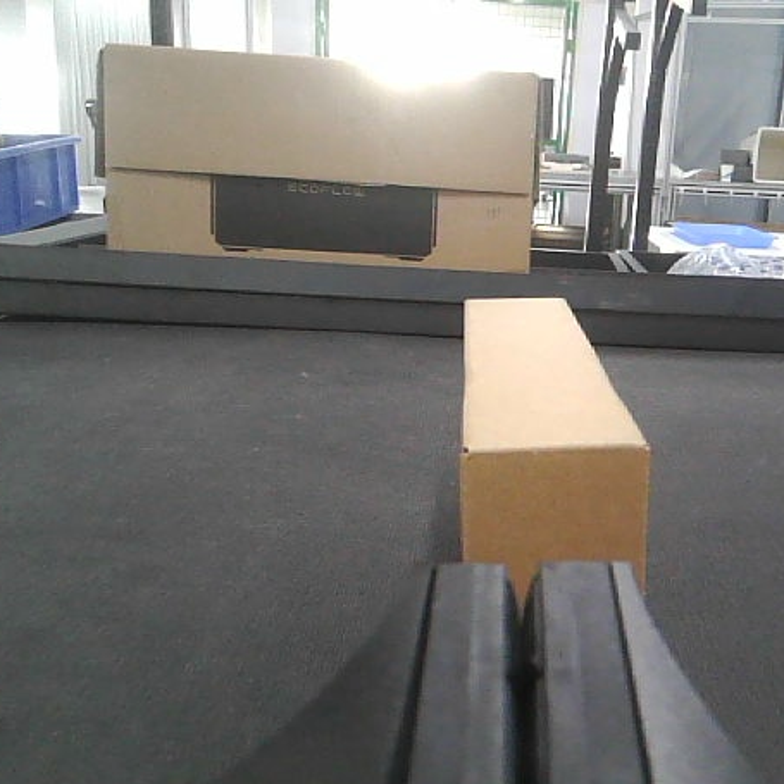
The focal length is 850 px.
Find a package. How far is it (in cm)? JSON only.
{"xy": [552, 440], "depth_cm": 30.2}
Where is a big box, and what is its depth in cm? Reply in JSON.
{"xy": [321, 164], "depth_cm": 105.9}
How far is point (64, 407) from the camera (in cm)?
68.0
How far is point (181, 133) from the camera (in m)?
1.052
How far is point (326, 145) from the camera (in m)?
1.051
